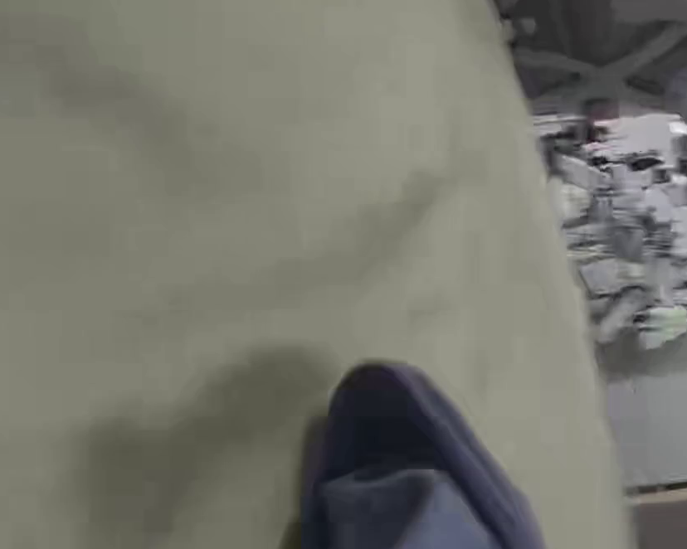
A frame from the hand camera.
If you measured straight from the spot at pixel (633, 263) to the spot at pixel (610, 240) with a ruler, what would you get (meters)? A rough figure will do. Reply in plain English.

The 3D distance between the spot at pixel (633, 263) and the spot at pixel (610, 240) comes to 0.48 m.

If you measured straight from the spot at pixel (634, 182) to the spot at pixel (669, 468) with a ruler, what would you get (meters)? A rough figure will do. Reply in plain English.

The 3D distance between the spot at pixel (634, 182) and the spot at pixel (669, 468) comes to 2.27 m.

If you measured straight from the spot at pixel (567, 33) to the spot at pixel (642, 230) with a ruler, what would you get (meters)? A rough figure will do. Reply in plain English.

The 3D distance between the spot at pixel (567, 33) and the spot at pixel (642, 230) comes to 2.69 m.

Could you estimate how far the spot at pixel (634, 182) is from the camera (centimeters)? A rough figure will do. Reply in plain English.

The spot at pixel (634, 182) sits 314 cm from the camera.

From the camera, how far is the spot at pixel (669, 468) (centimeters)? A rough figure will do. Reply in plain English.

In camera coordinates, the spot at pixel (669, 468) has a depth of 277 cm.

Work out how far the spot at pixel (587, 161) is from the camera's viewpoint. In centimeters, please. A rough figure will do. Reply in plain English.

The spot at pixel (587, 161) sits 338 cm from the camera.

